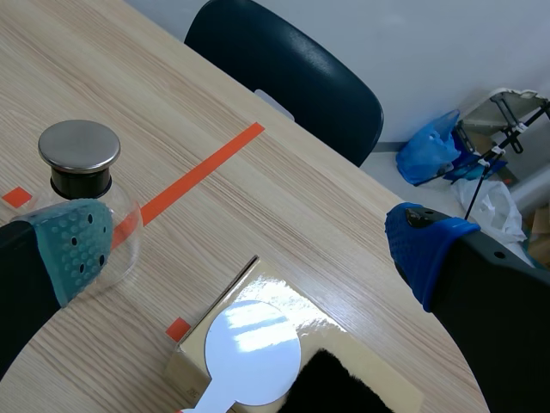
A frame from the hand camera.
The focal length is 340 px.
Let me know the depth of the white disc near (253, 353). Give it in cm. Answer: 23.3
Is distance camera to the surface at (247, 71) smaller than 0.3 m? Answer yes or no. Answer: no
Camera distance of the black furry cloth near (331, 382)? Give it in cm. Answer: 23.5
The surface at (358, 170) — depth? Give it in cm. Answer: 56.9
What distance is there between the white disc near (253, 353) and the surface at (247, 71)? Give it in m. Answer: 0.577
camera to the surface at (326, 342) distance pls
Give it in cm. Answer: 25.7
